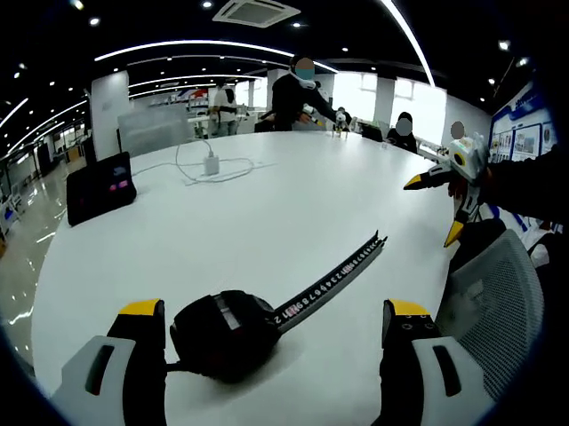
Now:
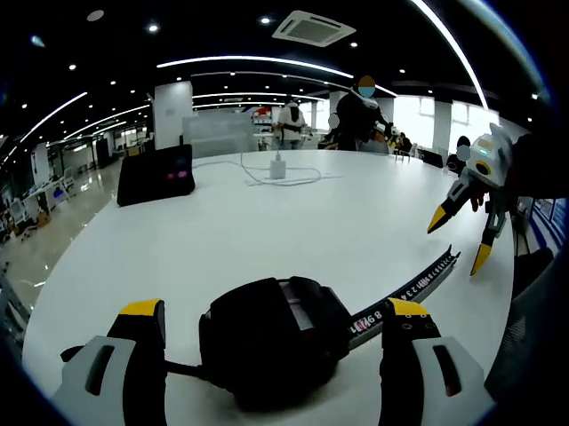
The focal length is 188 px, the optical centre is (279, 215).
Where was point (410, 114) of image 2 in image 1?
[351, 89]
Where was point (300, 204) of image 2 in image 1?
[234, 200]
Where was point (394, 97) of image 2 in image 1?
[335, 73]
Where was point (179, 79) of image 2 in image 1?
[115, 70]
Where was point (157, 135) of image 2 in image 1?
[95, 131]
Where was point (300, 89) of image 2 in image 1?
[237, 69]
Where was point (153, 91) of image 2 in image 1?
[90, 86]
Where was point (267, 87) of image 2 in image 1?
[203, 69]
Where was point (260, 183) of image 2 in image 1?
[196, 181]
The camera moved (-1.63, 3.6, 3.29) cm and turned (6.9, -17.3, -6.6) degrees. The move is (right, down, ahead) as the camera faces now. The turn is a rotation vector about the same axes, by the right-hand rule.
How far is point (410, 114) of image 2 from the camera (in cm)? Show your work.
In image 1: (351, 89)
Lens distortion: too large to triangulate
Depth by eye ≈ 419.4 cm
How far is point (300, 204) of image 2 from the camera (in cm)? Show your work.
In image 1: (234, 200)
Lens distortion: small
Corrected for the turn = (234, 200) rotated by (-6.9, 17.3, 6.6) degrees = (292, 221)
Parallax in y = 221 - 204 = 17 px
Pixels from centre = 221 - 215 = 6 px
Depth = (focal length · move down - pixels from centre · move ahead) / parallax = (188 · 3.6 - 6 · 3.29) / 17 = (676.8 - 19.74) / 17 = 657.06 / 17 = 38.7 cm
